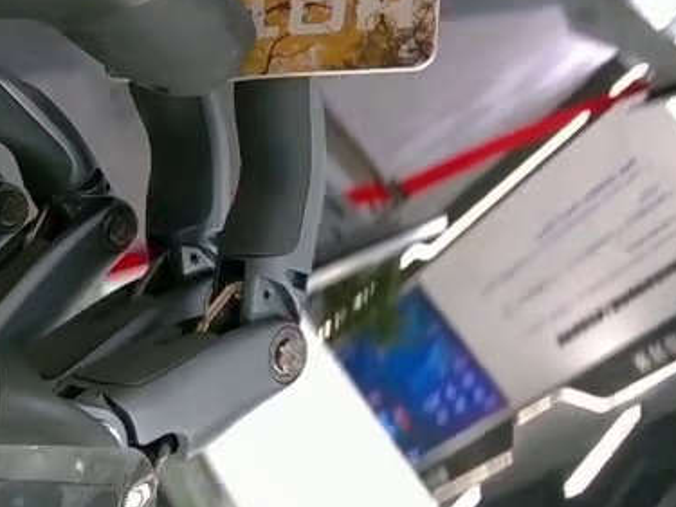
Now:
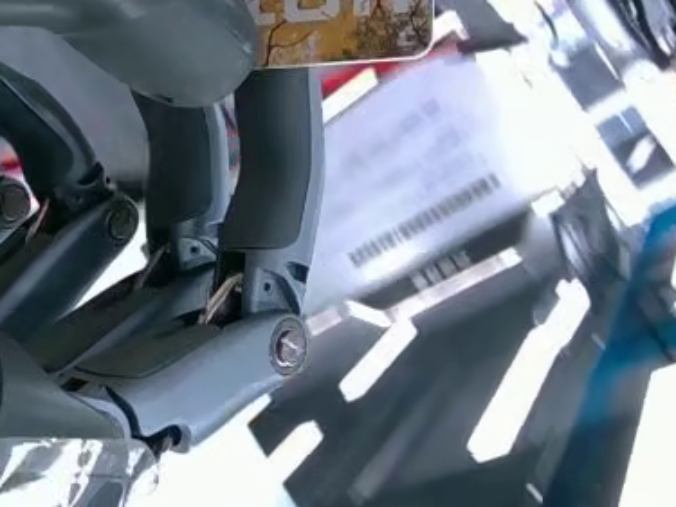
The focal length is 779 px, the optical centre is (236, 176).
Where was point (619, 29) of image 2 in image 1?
out of view
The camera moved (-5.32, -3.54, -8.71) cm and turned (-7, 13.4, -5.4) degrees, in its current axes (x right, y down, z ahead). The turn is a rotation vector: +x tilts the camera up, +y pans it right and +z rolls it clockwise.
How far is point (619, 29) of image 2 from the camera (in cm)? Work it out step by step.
Same point in image 1: out of view, so can't triangulate
Depth ~ 188.9 cm
